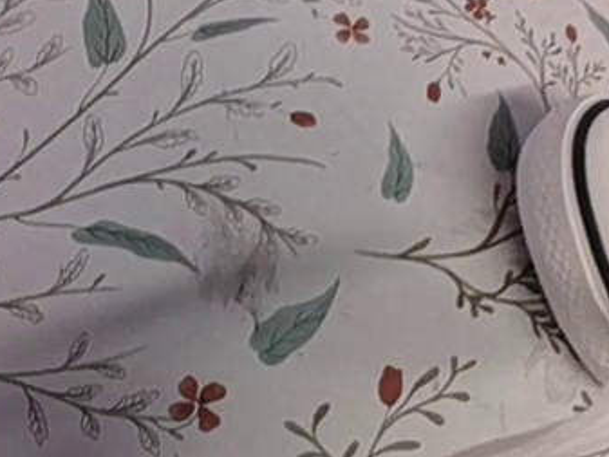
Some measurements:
Q: In this image, is the surface at (304, 15) over 10 centimeters away from the camera?
A: yes
Q: How far off is the surface at (414, 38) from whoever took this picture (cm)? Number only.
A: 21.1
Q: What distance is the surface at (279, 219) from the camera at (cm)? Number only.
A: 17.7
Q: Could you estimate how far the surface at (156, 123) is from the camera (cm)? Number only.
A: 17.6
Q: camera to the surface at (396, 130) distance pls
Measure in cm. Number only.
A: 19.7
Q: How far away from the viewer does the surface at (521, 271) sit (cm)? Number only.
A: 19.2
